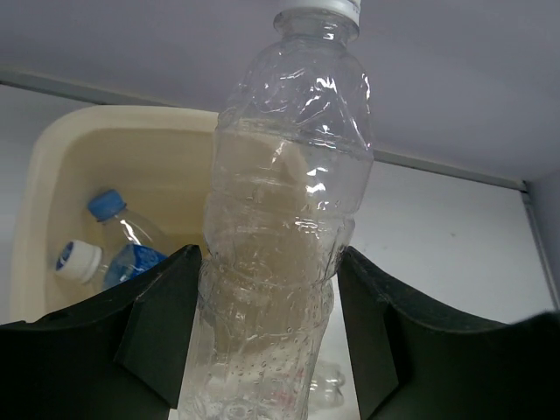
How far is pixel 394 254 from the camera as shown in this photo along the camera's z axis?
625mm

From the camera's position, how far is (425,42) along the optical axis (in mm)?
473

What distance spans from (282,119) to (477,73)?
52.5 centimetres

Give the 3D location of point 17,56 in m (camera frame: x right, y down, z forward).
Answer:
(-0.382, -0.229, 0.490)

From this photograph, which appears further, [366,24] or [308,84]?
[366,24]

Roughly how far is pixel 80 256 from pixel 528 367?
0.295m

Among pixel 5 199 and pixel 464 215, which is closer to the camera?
pixel 5 199

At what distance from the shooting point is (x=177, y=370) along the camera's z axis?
0.114 m

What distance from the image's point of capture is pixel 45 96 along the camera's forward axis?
0.511 meters

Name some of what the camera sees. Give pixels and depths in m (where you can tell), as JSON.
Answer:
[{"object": "bin", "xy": [132, 141], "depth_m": 0.279}, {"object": "unlabelled clear bottle", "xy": [293, 201]}]

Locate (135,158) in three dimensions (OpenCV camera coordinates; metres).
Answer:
(-0.131, -0.050, 0.302)

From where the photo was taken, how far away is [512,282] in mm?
701

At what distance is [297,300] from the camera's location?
0.136 m

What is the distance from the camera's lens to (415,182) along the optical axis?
2.324ft

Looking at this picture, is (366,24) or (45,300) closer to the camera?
(45,300)

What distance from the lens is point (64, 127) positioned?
24.0 centimetres

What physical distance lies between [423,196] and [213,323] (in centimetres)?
65.5

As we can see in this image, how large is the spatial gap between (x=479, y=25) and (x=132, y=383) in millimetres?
555
